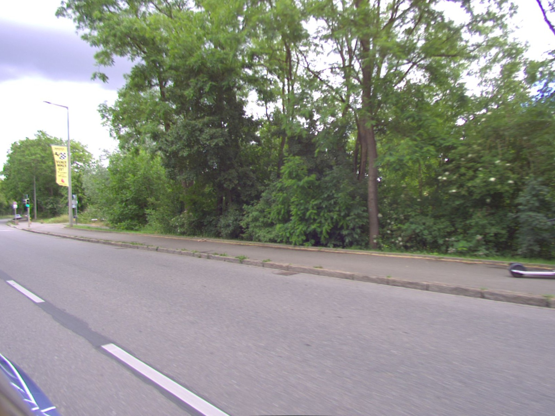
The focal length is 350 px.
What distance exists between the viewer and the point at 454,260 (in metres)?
8.28

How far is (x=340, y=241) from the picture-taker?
11845mm

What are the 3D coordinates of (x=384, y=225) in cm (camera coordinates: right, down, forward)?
(374, 59, 1196)

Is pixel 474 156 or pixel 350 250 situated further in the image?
pixel 350 250

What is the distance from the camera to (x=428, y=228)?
385 inches

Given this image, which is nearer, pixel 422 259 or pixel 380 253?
pixel 422 259

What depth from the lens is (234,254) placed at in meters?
11.4

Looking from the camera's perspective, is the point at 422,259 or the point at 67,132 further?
the point at 67,132

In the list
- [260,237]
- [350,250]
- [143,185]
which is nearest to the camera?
[350,250]

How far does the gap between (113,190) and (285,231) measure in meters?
18.2

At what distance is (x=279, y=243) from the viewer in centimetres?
1355

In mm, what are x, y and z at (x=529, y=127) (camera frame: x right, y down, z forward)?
(6482, -2014, 8596)

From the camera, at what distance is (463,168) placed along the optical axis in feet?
30.6

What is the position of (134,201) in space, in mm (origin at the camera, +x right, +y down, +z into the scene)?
(-10397, -465, 25742)

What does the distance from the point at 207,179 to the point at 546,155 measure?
1308cm

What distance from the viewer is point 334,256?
9.85 metres

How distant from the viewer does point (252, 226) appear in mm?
15467

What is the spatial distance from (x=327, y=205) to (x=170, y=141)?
269 inches

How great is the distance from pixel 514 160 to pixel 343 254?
5225mm

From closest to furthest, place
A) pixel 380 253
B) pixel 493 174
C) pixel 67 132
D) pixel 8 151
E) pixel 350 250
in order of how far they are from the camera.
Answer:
pixel 493 174 → pixel 380 253 → pixel 350 250 → pixel 67 132 → pixel 8 151

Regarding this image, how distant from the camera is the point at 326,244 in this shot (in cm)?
1189

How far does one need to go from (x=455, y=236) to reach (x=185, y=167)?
13.1 metres

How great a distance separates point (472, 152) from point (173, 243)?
12358 millimetres
